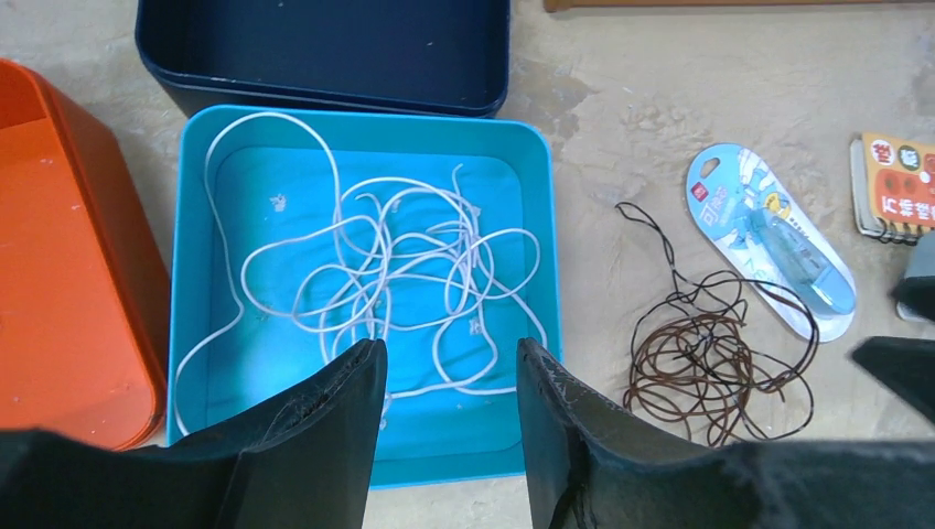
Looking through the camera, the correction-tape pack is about 13.6 inches away.
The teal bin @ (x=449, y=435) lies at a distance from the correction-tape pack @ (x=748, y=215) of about 10.4 inches.
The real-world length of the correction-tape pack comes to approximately 6.7 inches.
